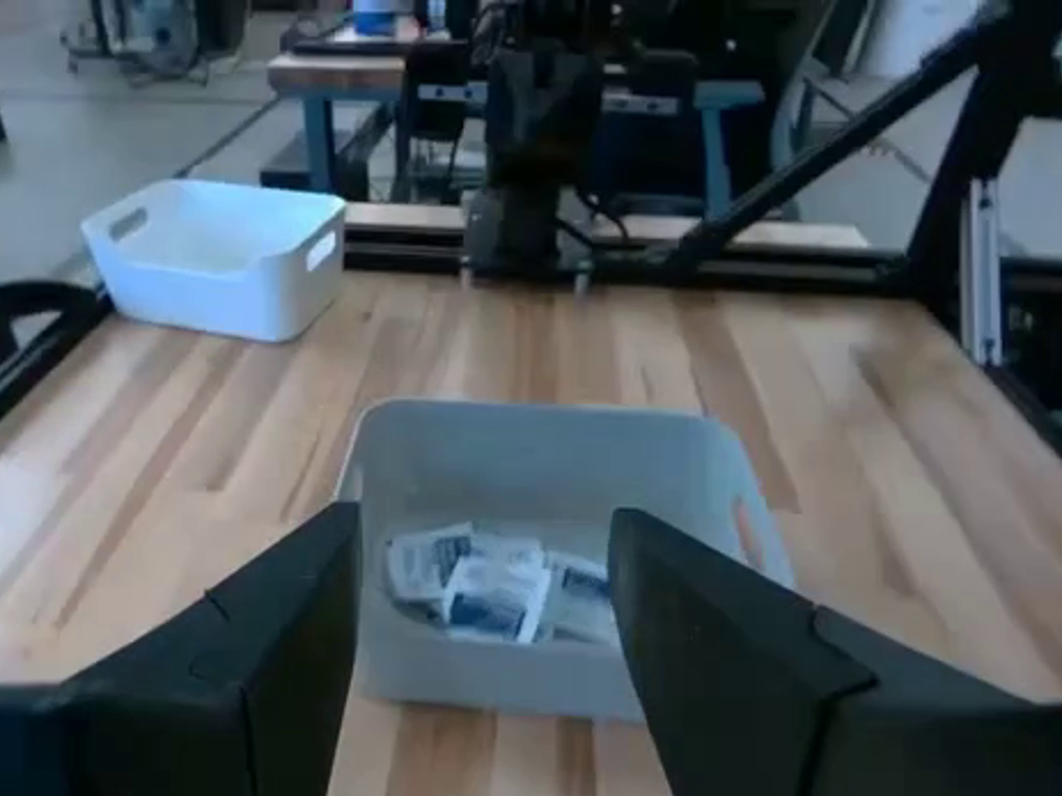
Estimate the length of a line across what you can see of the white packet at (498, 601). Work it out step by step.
Actual span ≈ 5.0 cm
Edge pixels: (447, 593), (542, 609)
Apparent span = √((542 - 447)² + (609 - 593)²) = 96 px
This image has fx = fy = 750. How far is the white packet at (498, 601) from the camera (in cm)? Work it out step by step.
Distance = focal length × actual span / apparent span = 750 × 5.0 / 96 = 39.1 cm
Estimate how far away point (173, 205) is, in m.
0.718
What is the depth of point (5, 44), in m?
4.763
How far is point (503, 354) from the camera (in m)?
0.598
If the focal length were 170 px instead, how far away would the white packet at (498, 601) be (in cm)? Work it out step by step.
Distance = focal length × actual span / apparent span = 170 × 5.0 / 96 = 8.9 cm
